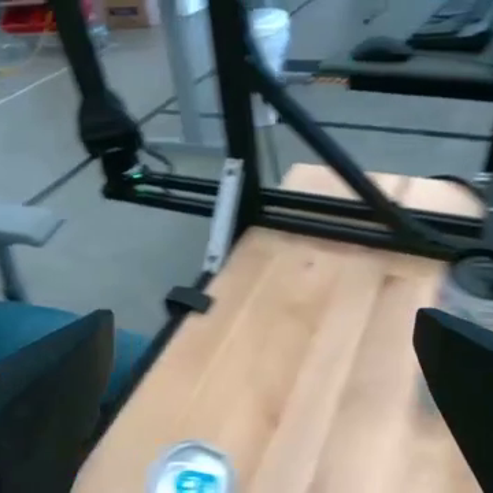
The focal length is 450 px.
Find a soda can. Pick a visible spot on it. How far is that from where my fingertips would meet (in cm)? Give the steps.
Where the fingertips would meet: at (270, 325), depth ≈ 10.9 cm
Soda can: at (193, 467), depth ≈ 25.7 cm
Ahead = object depth − fingertip depth = 25.7 − 10.9 = 14.8 cm
Right of the fingertips ≈ -3.0 cm
Down from the fingertips ≈ 10.8 cm
Total distance = √(ahead² + right² + down²) = √(14.8² + (-3.0)² + 10.8²) = 18.6 cm
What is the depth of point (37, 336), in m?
0.77
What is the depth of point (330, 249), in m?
0.59
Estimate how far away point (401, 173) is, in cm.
221.0
